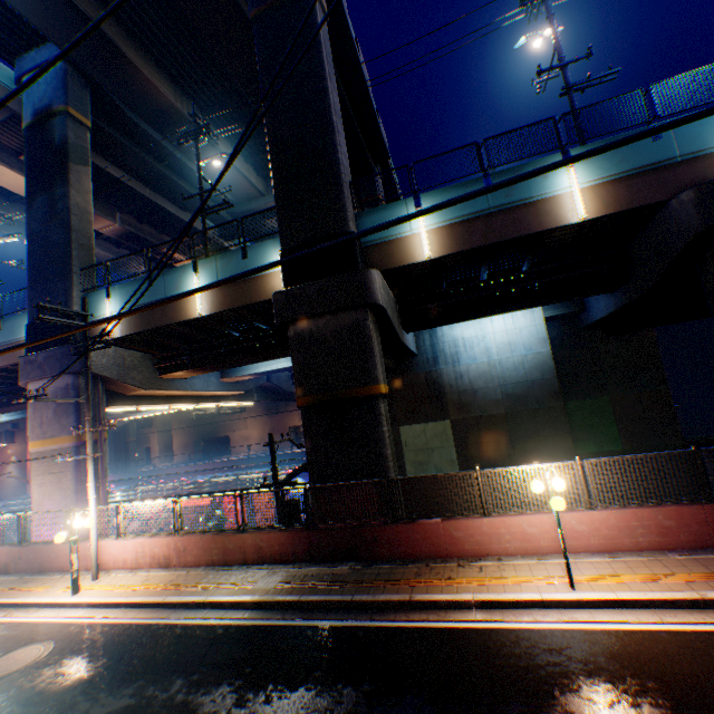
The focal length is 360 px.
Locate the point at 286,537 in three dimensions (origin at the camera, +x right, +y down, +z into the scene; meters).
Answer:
(-2.19, 5.58, 11.05)

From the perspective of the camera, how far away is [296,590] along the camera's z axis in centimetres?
921

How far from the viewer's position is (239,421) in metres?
61.9

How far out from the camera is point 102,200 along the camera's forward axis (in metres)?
29.9

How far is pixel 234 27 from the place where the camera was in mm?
18141

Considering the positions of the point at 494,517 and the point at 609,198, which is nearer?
the point at 494,517

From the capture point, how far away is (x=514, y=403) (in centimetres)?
1986

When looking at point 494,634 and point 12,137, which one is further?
point 12,137

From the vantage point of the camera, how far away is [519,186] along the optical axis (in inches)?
487

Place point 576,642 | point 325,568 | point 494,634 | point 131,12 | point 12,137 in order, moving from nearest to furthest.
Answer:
point 576,642, point 494,634, point 325,568, point 131,12, point 12,137

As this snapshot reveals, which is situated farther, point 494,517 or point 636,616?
point 494,517

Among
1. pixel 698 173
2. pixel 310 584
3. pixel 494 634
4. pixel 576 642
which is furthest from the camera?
pixel 698 173

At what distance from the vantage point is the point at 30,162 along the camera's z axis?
61.5 feet

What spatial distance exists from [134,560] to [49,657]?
436cm

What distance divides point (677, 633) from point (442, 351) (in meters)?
15.9

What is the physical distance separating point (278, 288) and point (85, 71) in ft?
58.5

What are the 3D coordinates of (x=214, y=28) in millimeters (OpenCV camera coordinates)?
(-7191, -16609, 18047)

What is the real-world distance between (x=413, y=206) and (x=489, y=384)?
37.3 ft

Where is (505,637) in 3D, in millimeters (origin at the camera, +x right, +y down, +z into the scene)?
(2769, 5216, 6637)

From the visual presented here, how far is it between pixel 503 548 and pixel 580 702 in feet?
14.1

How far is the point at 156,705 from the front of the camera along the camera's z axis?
625cm

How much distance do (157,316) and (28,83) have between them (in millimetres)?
14847

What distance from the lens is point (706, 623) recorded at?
625 centimetres
